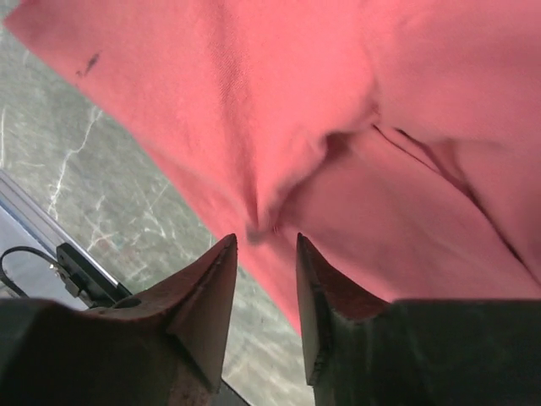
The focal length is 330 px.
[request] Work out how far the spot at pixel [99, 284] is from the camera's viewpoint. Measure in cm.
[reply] Approximately 33.1 cm
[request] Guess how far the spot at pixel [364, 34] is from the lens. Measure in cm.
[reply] Approximately 10.0 cm
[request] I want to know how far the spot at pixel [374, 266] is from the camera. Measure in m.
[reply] Approximately 0.145 m
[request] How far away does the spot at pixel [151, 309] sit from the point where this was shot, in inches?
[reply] Approximately 2.7 in
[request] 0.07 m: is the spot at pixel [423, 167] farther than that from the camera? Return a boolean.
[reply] True
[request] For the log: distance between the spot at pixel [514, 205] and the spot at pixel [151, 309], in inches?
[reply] Approximately 4.4 in
